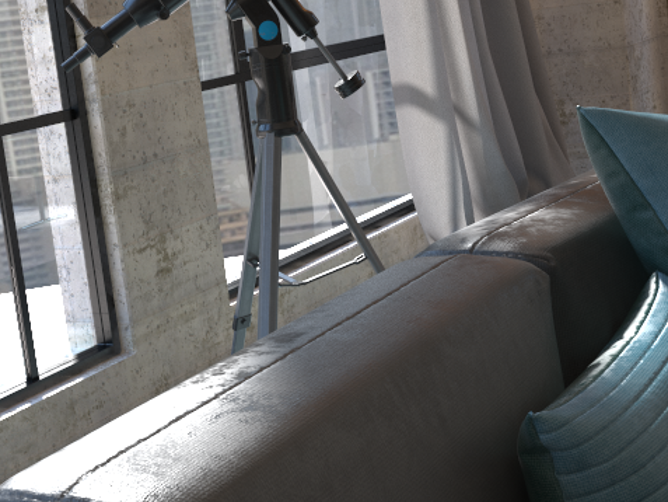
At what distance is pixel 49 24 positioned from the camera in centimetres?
304

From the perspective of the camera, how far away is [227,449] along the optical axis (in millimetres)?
978

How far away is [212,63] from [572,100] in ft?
7.43

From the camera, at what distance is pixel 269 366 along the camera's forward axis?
1166 mm

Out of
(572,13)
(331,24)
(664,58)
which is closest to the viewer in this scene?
(331,24)

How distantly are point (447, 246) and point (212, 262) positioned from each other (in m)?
1.95

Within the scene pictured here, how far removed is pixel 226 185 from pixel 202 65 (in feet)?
1.22

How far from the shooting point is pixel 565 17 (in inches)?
212

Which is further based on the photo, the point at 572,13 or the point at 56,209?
the point at 572,13

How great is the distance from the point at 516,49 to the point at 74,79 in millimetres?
2205

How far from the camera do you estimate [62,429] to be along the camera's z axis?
2.99 meters

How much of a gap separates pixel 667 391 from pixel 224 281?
92.2 inches

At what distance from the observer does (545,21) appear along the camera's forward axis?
5430 millimetres

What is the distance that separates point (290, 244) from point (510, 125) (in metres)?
1.15

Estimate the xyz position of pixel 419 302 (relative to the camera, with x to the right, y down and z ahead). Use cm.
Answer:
(9, 5, 135)

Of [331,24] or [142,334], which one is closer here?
[142,334]

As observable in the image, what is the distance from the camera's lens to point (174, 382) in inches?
133

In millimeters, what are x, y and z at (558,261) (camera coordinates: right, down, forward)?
(279, 12, 1597)

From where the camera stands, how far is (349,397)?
110 cm

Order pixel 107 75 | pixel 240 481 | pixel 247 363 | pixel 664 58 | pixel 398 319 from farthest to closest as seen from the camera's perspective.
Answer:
pixel 664 58
pixel 107 75
pixel 398 319
pixel 247 363
pixel 240 481

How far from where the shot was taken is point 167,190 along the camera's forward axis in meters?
3.36

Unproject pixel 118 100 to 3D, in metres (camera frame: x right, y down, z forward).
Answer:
(-0.56, -0.39, 3.17)

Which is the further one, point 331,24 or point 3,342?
point 331,24
